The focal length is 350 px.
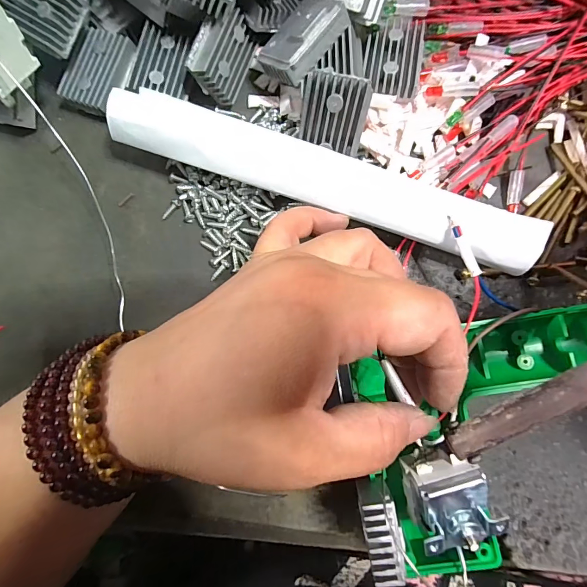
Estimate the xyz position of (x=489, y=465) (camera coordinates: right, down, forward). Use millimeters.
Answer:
(101, 89, 182)

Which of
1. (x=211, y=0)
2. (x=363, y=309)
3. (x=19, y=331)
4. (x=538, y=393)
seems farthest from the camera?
(x=19, y=331)

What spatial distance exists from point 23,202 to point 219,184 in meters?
0.12

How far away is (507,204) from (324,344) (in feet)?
0.54

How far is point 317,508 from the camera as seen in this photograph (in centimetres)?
18.4

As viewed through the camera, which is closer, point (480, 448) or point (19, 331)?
point (480, 448)

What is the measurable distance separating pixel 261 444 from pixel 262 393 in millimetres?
15

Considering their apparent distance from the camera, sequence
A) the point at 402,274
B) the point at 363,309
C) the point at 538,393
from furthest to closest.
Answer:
the point at 402,274, the point at 538,393, the point at 363,309

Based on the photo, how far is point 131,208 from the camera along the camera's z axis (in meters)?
0.21

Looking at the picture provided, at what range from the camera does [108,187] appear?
0.694 ft

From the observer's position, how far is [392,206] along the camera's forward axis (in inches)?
7.08

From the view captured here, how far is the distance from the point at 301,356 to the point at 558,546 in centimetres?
18.6

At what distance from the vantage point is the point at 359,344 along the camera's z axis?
10.2 centimetres

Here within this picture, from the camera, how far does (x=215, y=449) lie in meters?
0.10

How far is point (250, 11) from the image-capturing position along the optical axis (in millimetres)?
197

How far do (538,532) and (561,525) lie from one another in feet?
0.04

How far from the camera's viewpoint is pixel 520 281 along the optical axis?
0.634ft

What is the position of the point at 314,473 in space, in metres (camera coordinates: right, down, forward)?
(0.006, 0.054, 0.106)

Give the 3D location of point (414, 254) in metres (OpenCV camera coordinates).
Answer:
(0.068, -0.022, 0.199)

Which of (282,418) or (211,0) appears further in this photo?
(211,0)

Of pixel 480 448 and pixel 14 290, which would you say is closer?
pixel 480 448

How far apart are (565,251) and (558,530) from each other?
145 millimetres

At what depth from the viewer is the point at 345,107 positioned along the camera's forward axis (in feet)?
0.57
